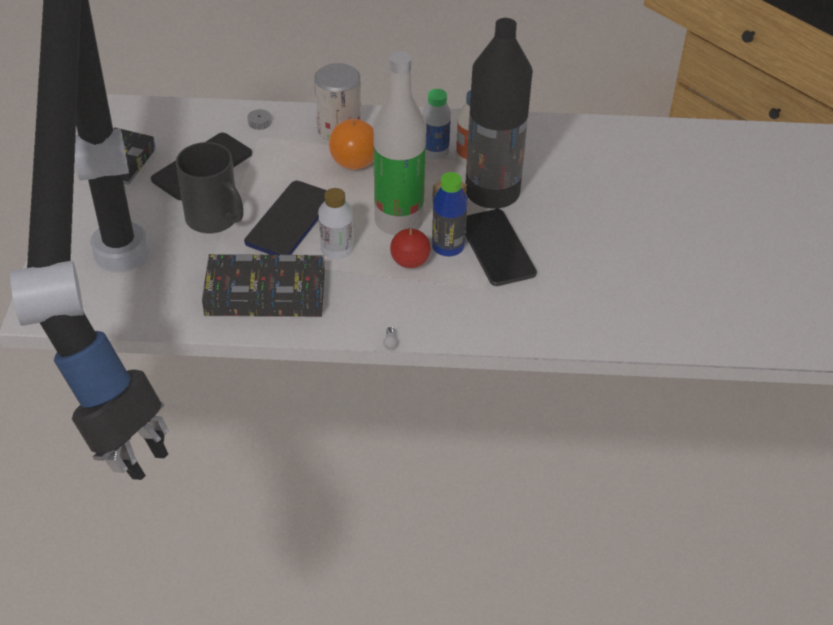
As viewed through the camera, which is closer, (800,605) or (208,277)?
(208,277)

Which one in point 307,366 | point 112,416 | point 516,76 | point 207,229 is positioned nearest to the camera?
point 112,416

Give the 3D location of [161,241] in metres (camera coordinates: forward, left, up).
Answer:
(1.913, 0.386, 0.108)

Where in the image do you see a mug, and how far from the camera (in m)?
(211, 194), 1.868 m

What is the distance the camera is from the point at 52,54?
1556mm

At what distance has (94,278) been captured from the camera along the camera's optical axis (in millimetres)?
1857

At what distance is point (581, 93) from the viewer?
11.778ft

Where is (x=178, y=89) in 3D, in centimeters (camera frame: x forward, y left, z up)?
(357.2, 67.3, 62.9)

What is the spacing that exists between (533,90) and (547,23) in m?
0.34

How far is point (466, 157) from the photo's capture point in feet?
6.65

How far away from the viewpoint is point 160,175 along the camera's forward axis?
6.570ft

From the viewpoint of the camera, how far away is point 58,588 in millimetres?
2483

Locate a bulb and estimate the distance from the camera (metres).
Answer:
[390,338], 1.760 metres

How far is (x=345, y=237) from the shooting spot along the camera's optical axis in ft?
6.12

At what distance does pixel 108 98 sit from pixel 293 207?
433 mm

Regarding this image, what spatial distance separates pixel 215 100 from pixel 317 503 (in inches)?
35.72

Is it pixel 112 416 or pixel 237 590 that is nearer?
pixel 112 416

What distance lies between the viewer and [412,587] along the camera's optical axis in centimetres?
249.8

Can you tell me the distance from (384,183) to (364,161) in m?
0.15
